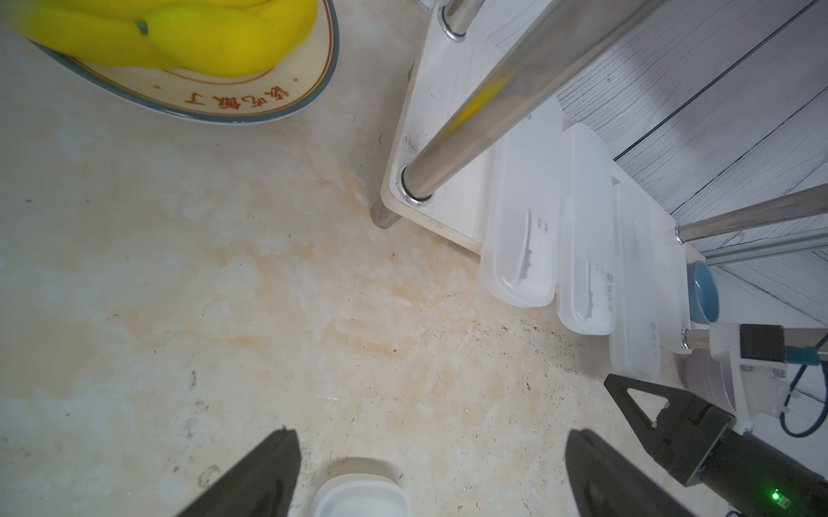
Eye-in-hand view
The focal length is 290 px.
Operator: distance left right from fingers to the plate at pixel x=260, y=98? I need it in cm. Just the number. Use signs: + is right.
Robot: -12.1
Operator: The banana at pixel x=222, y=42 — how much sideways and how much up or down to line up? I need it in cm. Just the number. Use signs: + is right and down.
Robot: (-11.5, -12.4)
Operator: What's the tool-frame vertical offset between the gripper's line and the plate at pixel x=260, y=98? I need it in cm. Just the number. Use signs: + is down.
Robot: -10.0
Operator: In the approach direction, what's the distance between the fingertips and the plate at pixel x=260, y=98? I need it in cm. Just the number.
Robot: 18.3
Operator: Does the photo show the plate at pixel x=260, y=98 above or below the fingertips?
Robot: above
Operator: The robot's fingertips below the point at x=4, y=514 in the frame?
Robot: no
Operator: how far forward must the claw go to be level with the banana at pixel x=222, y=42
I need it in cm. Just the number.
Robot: 14.2
